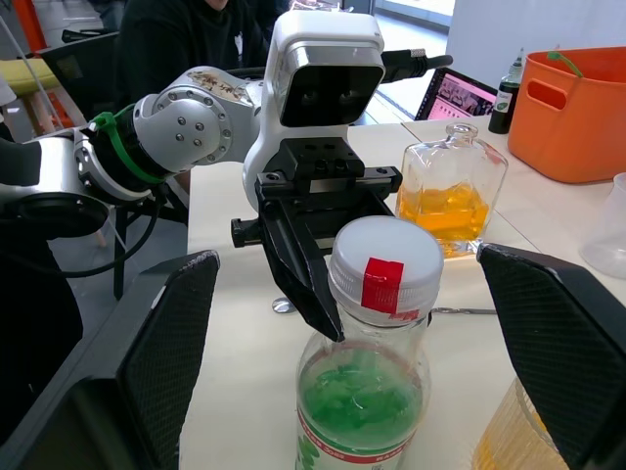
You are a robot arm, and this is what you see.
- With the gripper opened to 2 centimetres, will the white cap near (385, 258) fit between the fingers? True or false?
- false
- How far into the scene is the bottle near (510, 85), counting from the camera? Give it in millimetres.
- 673 millimetres
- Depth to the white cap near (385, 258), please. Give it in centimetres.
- 11.1 centimetres
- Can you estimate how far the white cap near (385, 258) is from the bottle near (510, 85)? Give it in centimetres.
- 69.9 centimetres
